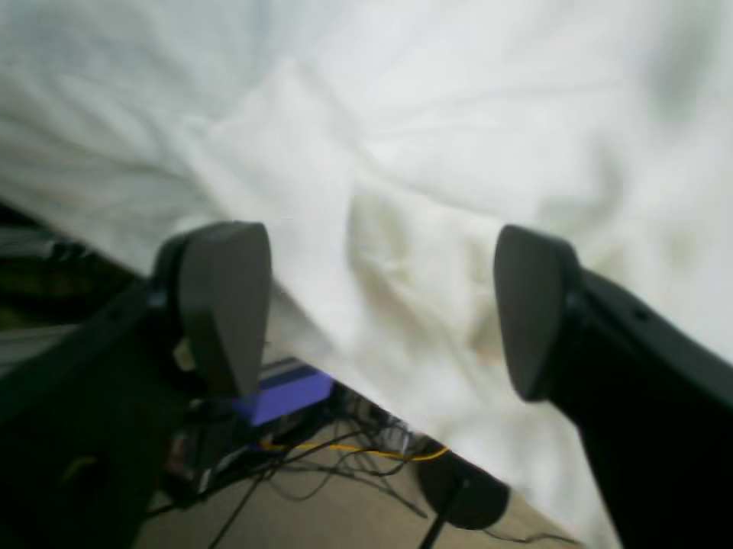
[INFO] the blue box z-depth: 38.0 centimeters.
